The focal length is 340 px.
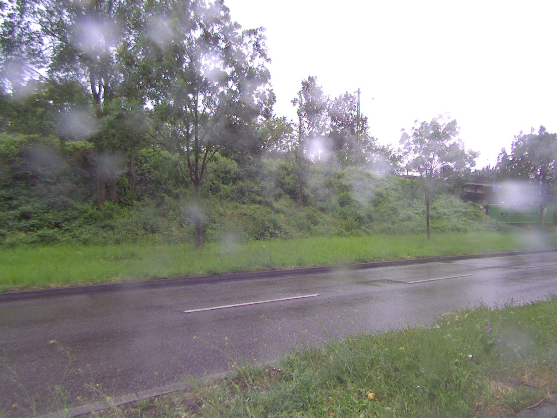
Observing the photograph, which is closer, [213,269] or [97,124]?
[213,269]

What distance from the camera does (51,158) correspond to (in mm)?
18305

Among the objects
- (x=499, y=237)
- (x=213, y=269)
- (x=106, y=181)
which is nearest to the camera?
(x=213, y=269)

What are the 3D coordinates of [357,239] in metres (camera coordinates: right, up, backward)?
(4.04, -1.51, -17.66)

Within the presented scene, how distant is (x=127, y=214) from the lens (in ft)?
54.2

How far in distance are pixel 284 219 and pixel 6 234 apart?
493 inches

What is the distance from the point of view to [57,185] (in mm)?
15932

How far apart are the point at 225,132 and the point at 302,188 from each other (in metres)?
14.5

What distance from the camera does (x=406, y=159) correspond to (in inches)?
839

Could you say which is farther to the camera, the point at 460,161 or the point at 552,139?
the point at 552,139

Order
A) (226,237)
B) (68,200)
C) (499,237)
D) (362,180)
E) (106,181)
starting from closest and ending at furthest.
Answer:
(226,237) → (68,200) → (106,181) → (499,237) → (362,180)

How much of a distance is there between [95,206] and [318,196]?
1554 centimetres

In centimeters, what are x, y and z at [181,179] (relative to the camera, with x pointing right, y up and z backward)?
(-591, 174, -2080)

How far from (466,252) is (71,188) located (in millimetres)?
18988

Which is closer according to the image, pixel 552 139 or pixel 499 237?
pixel 499 237

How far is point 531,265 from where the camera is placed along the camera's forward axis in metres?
12.0

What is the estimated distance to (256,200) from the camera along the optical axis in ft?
73.3

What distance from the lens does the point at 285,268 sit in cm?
1081

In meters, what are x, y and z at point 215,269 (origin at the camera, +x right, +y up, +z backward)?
(-1.79, -1.65, -9.66)

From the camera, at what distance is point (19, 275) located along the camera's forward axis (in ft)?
25.2

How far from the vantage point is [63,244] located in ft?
41.1

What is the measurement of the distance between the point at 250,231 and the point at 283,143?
45.0m

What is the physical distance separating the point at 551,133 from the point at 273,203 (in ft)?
80.7
